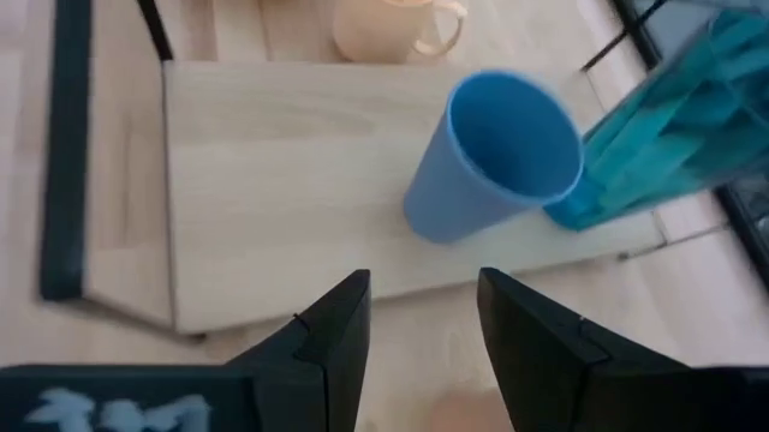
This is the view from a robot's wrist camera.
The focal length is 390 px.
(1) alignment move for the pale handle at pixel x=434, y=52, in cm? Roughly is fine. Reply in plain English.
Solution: It needs 4 cm to the right and 7 cm up.
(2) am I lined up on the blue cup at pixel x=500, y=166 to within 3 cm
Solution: Nope
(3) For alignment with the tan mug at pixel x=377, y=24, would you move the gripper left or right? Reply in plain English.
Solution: Confirmed: left.
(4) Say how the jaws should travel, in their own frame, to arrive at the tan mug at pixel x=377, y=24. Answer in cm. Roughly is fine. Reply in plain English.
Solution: The TCP reaches the tan mug at pixel x=377, y=24 after a tool-frame translation of 2 cm to the left, 9 cm up and 27 cm forward.
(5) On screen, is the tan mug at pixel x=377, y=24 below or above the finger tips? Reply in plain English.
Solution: In the image, the tan mug at pixel x=377, y=24 is above the finger tips.
